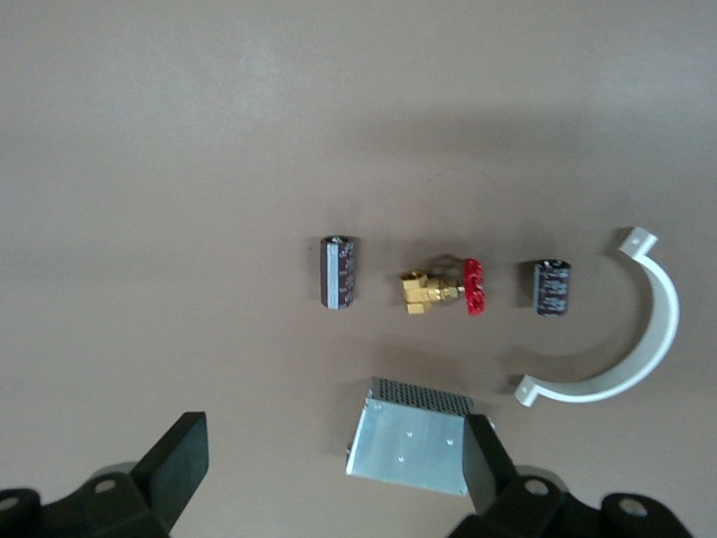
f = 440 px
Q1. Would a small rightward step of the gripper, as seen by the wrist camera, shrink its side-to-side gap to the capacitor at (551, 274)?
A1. yes

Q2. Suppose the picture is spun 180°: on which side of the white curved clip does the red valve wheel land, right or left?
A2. right

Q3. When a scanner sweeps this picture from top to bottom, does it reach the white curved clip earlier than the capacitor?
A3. no

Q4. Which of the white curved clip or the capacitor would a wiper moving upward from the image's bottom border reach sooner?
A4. the white curved clip

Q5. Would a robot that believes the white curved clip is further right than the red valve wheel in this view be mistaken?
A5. no

